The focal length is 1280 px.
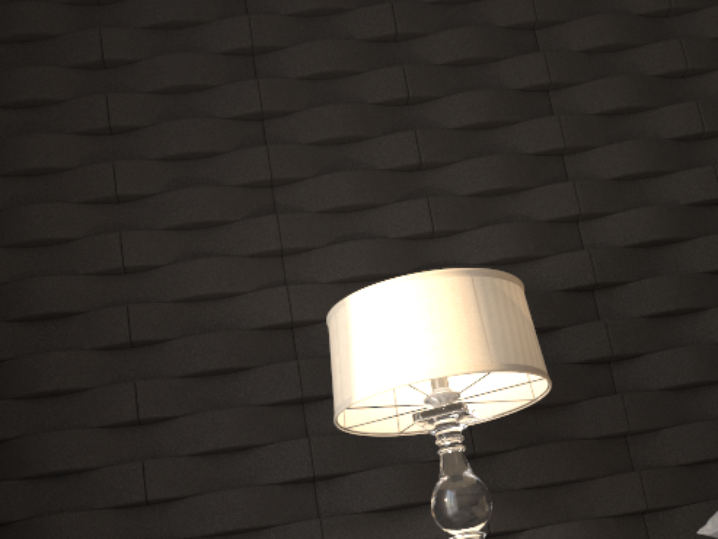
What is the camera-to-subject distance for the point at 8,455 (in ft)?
10.2

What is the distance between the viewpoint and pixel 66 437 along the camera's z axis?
10.1 ft

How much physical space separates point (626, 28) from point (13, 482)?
6.71 ft

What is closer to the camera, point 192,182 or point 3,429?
point 3,429

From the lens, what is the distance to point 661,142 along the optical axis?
3492 millimetres

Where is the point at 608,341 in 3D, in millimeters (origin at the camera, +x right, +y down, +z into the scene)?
(641, 186, 3263)

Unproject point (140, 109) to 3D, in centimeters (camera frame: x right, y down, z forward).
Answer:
(-58, -42, 344)

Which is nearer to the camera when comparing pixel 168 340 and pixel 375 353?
pixel 375 353

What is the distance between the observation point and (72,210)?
332 cm

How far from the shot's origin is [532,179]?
3.43m

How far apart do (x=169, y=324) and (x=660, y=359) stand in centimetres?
125

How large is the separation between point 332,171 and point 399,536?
984 millimetres

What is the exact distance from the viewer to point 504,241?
334cm

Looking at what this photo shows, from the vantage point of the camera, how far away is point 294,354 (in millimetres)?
3251

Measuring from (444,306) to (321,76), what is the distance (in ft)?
3.88

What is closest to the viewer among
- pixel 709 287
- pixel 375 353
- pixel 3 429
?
pixel 375 353

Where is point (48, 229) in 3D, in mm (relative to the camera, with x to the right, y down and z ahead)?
(-781, -100, 3282)

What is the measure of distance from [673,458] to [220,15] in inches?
67.0

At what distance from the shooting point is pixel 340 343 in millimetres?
2641

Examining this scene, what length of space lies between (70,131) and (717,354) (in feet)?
5.86

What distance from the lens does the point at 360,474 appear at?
3116mm

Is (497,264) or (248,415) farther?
(497,264)

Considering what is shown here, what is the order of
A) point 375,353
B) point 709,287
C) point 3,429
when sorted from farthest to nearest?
point 709,287 > point 3,429 > point 375,353
